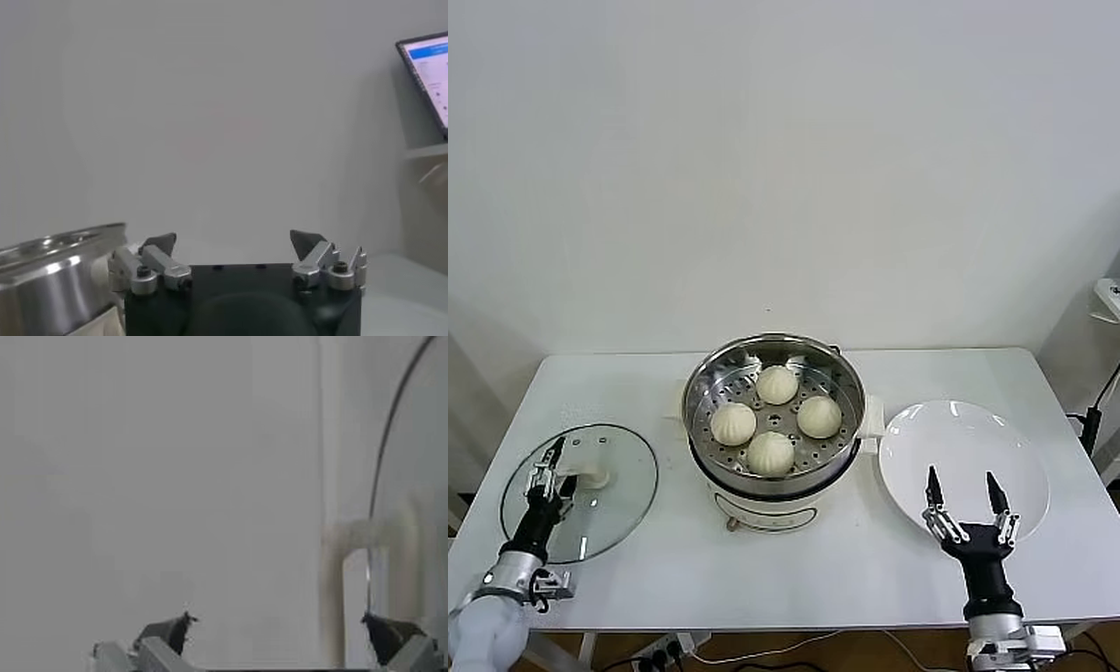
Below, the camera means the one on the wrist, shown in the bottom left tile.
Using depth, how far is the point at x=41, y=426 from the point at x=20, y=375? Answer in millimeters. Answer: 63 mm
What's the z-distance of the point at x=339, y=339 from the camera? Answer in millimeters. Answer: 466 mm
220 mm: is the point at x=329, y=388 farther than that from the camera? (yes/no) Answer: yes
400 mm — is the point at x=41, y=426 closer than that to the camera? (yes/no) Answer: no
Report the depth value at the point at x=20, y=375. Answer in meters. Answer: 0.560 m
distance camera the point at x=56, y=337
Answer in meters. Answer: 0.561 m
